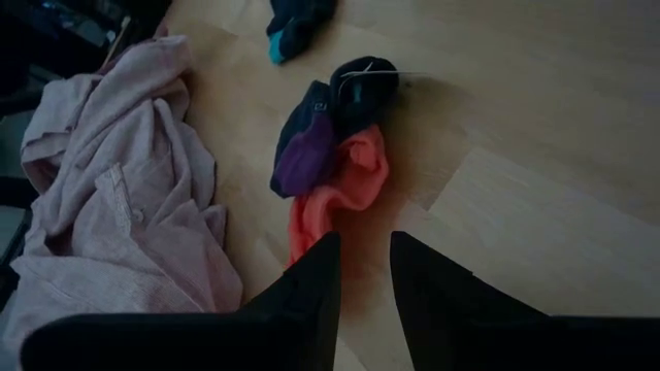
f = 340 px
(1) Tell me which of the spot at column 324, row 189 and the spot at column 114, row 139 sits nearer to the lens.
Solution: the spot at column 324, row 189
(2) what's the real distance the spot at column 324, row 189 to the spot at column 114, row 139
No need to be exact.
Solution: 207 mm
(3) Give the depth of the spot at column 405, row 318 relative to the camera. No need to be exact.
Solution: 89 mm
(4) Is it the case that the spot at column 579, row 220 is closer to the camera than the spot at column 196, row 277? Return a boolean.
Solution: true
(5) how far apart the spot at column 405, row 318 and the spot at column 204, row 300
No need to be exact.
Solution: 173 mm
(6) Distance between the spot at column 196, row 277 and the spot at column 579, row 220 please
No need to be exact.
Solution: 219 mm
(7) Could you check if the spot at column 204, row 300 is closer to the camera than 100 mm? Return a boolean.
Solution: false
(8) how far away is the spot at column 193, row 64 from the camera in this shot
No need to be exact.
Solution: 405 mm
